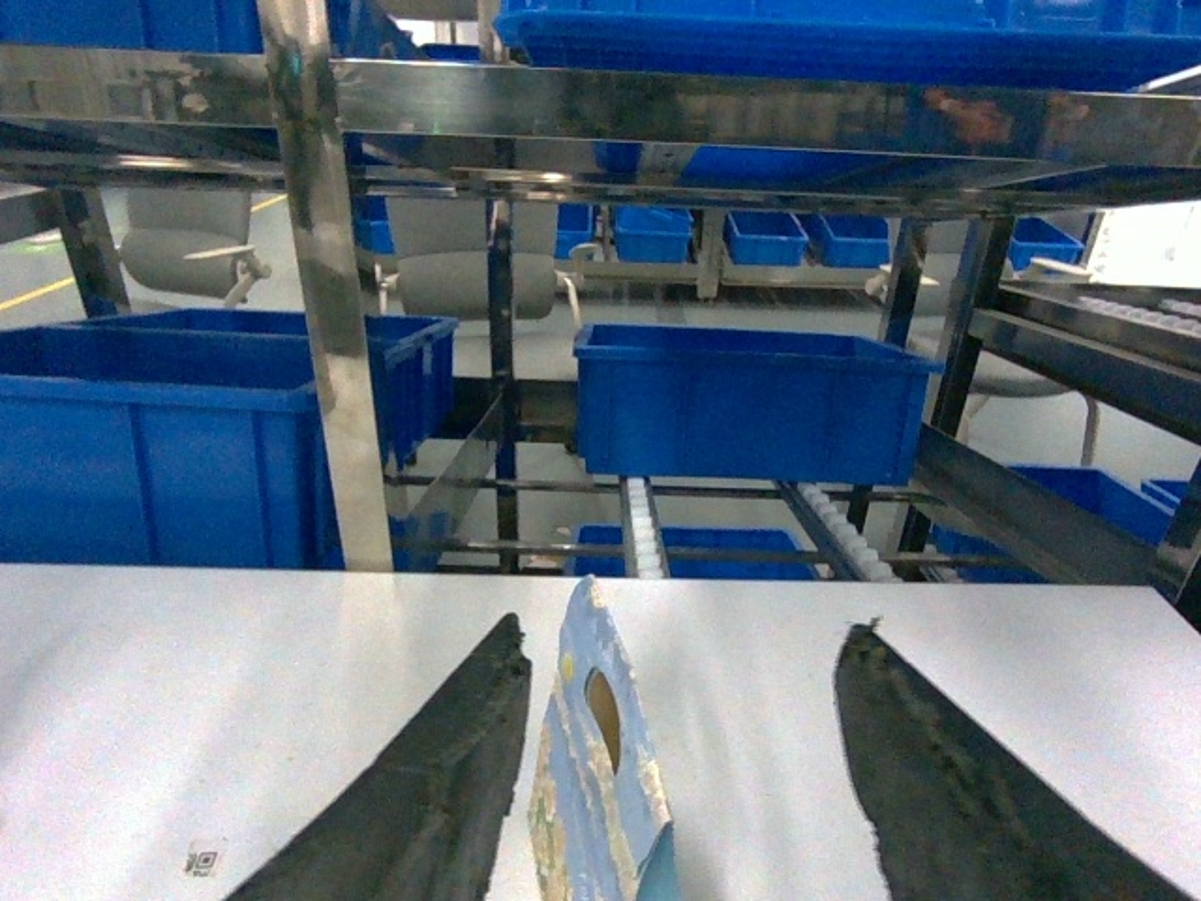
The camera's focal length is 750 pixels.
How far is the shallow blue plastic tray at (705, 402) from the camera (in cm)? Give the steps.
Physical span: about 43.7 cm
Edge pixels: (578, 398), (920, 410)
Span in pixels = sqrt((920 - 578)^2 + (410 - 398)^2) = 342 px
Distance = focal length * physical span / span in pixels = 750 * 43.7 / 342 = 95.8 cm
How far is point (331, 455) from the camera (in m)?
0.53
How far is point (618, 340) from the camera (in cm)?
115.3
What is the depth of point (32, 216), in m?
1.08
